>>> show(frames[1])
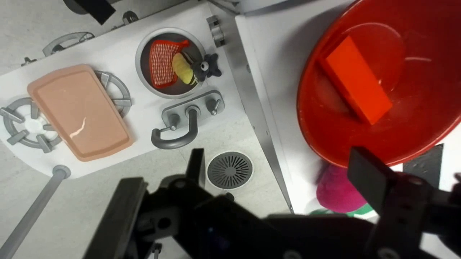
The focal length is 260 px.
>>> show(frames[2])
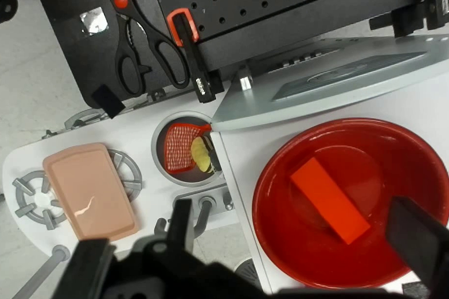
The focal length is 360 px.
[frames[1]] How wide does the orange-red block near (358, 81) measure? About 1.2 inches across.
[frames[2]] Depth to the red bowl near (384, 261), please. The camera is 12.9 inches from the red bowl near (384, 261).
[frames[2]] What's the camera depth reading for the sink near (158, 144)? 29.3 inches or so.
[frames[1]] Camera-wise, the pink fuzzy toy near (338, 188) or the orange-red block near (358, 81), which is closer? The nearer one is the orange-red block.
